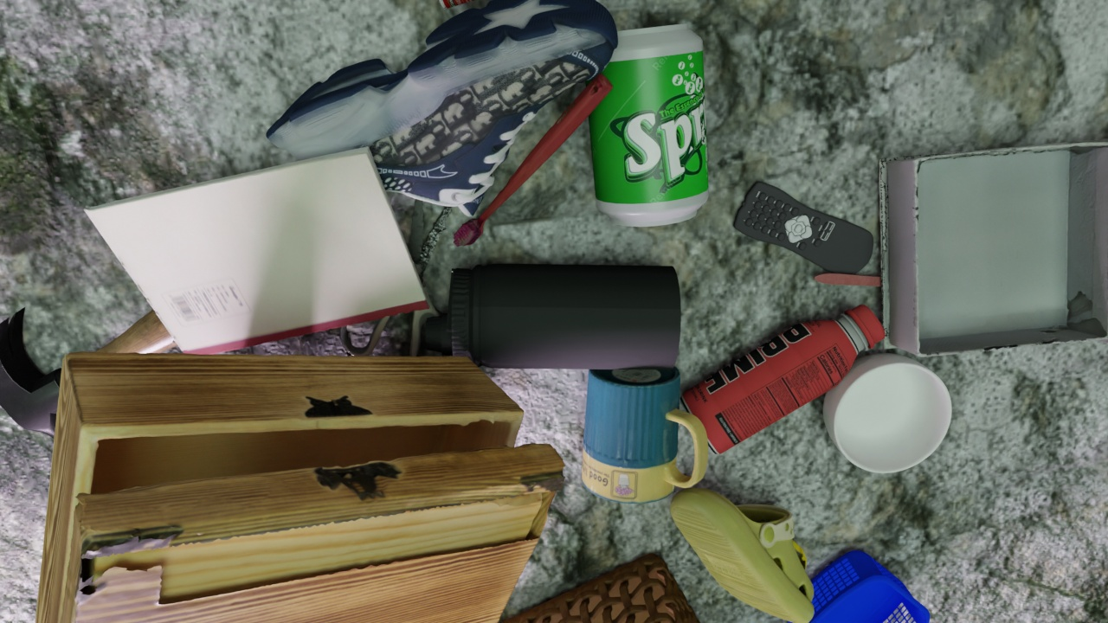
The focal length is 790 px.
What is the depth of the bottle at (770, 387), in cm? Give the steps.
Edges: (701, 422), (877, 319)
True span across the line of sight ~ 17.7 cm
Span in the image = sqrt((877 - 701)**2 + (422 - 319)**2) = 204 px
Distance from the camera = focal length * true span / span in the image = 790 * 17.7 / 204 = 68.5 cm
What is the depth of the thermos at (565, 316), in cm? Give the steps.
Edges: (424, 320), (681, 319)
True span across the line of sight ~ 21.0 cm
Span in the image = sqrt((681 - 424)**2 + (320 - 319)**2) = 257 px
Distance from the camera = focal length * true span / span in the image = 790 * 21.0 / 257 = 64.6 cm
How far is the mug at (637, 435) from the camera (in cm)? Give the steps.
Edges: (643, 367), (643, 503)
True span across the line of sight ~ 11.6 cm
Span in the image = 503 - 367 = 136 px
Distance from the camera = focal length * true span / span in the image = 790 * 11.6 / 136 = 67.4 cm
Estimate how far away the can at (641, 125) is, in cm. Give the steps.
Edges: (644, 27), (651, 226)
True span across the line of sight ~ 15.0 cm
Span in the image = sqrt((651 - 644)**2 + (226 - 27)**2) = 199 px
Distance from the camera = focal length * true span / span in the image = 790 * 15.0 / 199 = 59.5 cm
